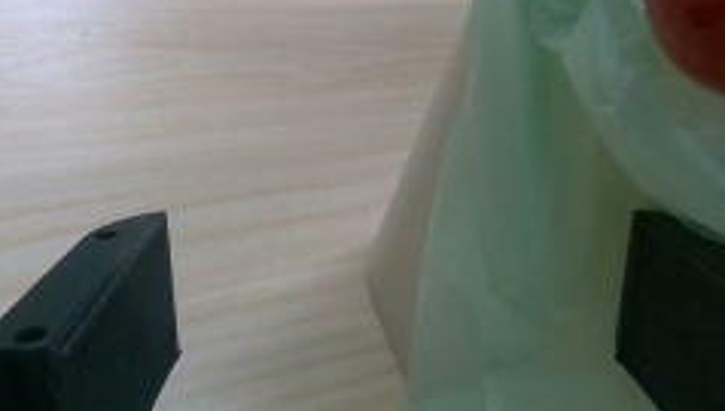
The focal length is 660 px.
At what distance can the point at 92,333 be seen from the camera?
7.4 cm

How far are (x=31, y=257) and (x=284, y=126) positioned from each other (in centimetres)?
9.4

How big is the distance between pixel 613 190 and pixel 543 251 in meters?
0.016

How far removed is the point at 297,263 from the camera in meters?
0.200

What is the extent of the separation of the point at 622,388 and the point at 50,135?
17.8 centimetres

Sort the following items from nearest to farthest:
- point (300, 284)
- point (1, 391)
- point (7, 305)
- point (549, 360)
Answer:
point (1, 391)
point (549, 360)
point (7, 305)
point (300, 284)

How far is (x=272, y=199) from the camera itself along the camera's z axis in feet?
0.697

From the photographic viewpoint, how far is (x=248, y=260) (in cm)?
19.6

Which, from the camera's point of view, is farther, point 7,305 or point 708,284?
point 7,305

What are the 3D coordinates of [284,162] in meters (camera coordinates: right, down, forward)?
(-0.026, -0.014, 0.223)

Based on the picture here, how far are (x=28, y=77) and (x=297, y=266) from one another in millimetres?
110

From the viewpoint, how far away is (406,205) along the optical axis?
17.7cm

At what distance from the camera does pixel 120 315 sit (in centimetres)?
8.2

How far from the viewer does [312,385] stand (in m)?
0.178

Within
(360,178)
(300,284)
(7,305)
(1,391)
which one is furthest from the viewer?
(360,178)

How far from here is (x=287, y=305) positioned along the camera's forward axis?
0.626 ft

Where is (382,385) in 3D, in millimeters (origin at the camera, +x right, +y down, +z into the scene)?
(5, 50, 184)

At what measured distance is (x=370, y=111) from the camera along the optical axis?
0.251 meters

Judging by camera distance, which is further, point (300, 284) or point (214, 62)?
point (214, 62)

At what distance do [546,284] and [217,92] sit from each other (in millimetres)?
159

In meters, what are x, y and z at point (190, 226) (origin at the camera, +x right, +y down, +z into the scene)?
(-0.052, 0.006, 0.198)

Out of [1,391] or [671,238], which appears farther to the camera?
[671,238]

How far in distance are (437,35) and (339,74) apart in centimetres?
5.9
